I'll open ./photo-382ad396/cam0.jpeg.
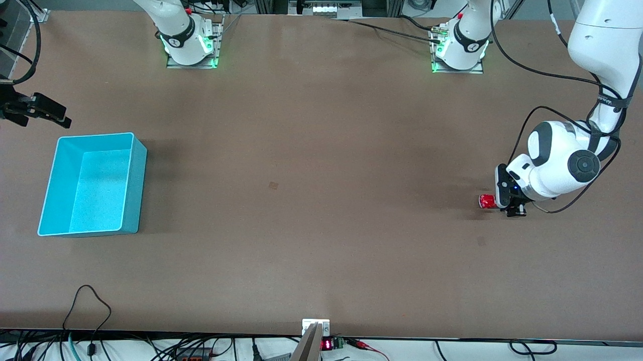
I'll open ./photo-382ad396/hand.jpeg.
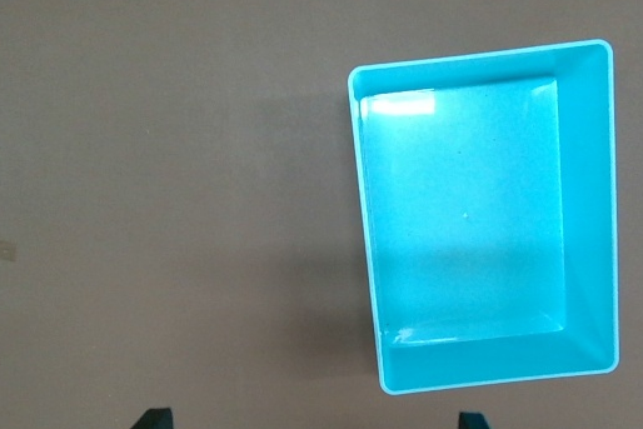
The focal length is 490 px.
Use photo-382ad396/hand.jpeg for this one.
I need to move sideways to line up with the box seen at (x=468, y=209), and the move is 14.8 cm to the right.
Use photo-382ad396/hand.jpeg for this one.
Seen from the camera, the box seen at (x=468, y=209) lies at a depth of 55.6 cm.
